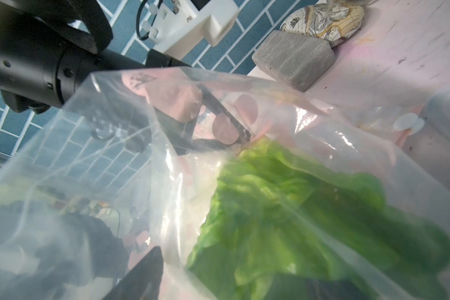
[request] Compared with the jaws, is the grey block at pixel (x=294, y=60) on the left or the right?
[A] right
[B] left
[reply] [A]
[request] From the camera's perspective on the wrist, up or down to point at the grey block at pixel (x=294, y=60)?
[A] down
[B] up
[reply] [B]
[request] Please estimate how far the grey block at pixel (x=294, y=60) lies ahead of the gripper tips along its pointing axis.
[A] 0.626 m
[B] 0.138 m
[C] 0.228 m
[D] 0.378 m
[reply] [C]
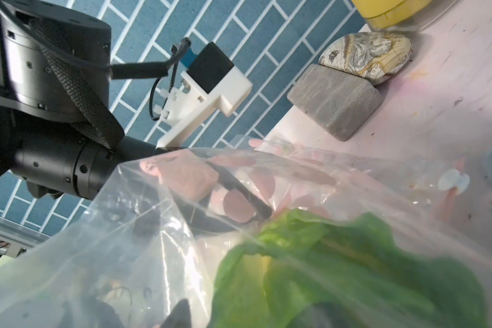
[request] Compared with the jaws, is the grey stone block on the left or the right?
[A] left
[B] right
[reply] [B]
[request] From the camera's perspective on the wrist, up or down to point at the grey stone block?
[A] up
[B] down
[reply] [A]
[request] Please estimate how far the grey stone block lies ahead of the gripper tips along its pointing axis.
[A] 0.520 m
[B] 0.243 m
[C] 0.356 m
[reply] [B]
